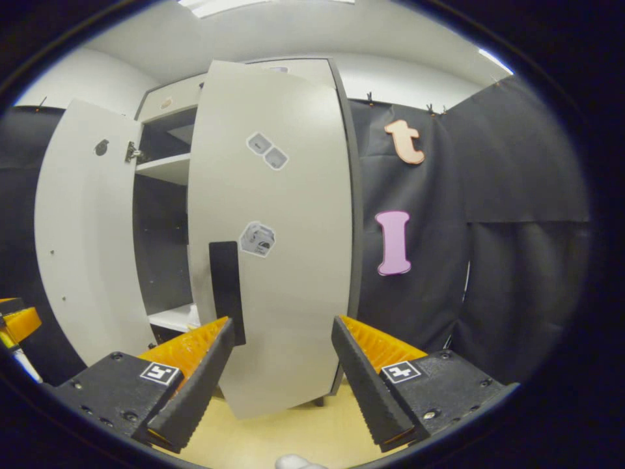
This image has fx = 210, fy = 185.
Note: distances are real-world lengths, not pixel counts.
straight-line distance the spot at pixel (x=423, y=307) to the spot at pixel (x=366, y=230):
542 mm
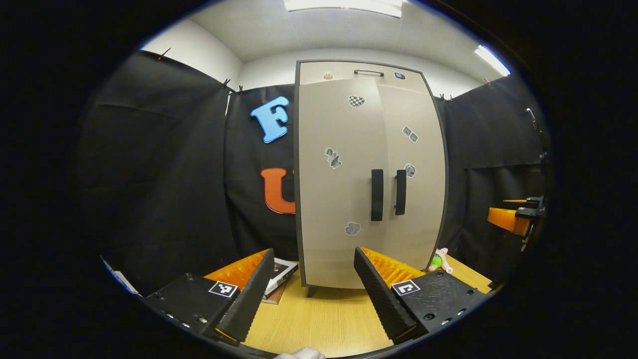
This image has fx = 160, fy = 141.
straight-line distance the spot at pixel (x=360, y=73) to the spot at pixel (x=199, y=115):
853 mm
